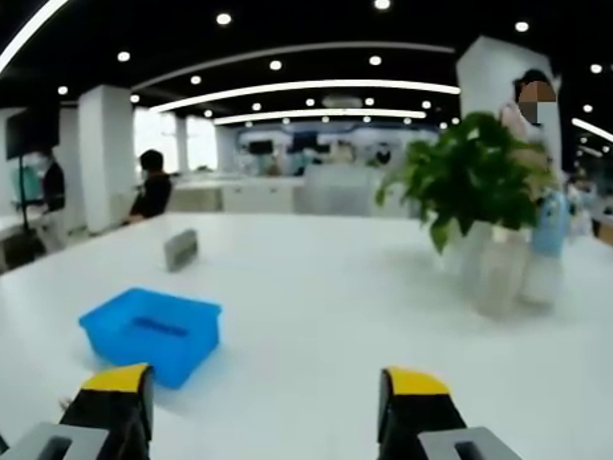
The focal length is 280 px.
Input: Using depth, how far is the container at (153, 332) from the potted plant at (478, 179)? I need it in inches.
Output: Approximately 22.6 in
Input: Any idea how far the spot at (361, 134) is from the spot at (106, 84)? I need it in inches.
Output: Approximately 167.6 in
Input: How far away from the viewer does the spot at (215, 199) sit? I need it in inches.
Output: Approximately 134.1 in
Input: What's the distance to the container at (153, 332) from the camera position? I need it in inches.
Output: Approximately 13.4 in
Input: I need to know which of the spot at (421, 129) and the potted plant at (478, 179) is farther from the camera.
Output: The spot at (421, 129)
